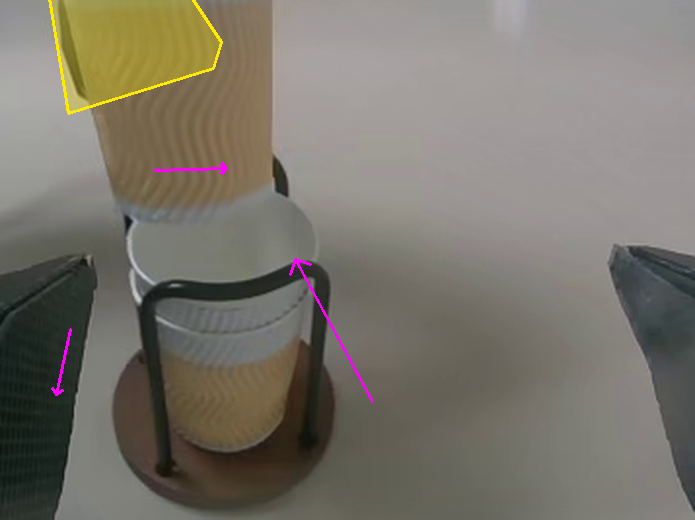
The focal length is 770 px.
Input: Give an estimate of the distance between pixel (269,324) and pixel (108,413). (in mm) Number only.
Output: 121
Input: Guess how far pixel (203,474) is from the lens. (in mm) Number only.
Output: 334
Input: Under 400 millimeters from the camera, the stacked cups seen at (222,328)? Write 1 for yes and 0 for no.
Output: 1
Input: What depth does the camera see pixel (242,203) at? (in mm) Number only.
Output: 281
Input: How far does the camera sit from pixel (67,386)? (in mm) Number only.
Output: 90
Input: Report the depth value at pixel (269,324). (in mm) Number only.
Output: 282
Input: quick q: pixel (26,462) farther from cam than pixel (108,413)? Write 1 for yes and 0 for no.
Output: 0
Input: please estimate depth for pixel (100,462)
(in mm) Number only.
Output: 337
